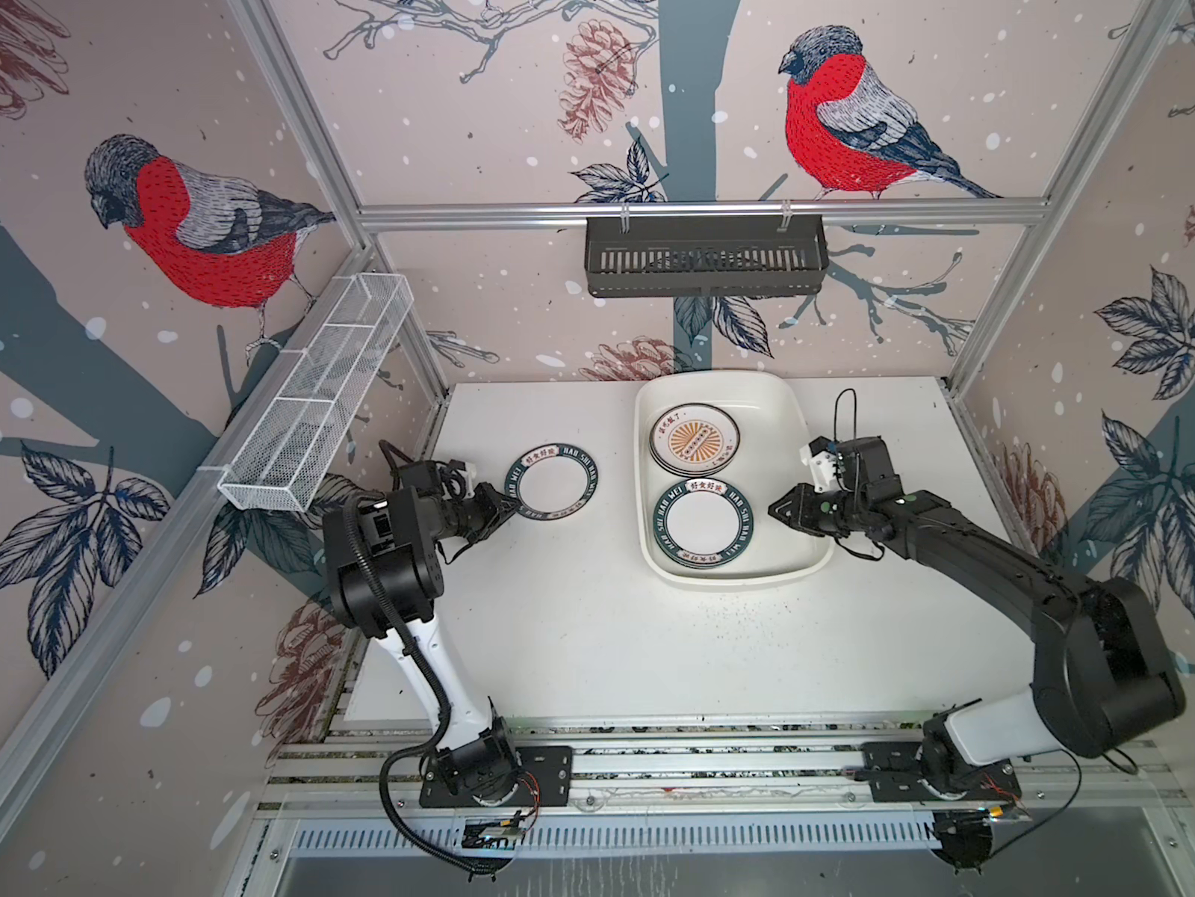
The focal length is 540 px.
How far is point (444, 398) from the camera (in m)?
1.250
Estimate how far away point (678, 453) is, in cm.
108.7
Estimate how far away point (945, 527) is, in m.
0.597
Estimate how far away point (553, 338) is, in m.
1.188
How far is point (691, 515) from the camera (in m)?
0.996
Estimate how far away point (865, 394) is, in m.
1.232
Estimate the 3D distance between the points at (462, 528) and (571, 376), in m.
0.475
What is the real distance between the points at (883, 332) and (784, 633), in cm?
68.1
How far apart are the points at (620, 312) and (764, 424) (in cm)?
38.3
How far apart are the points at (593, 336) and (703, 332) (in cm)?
24.0
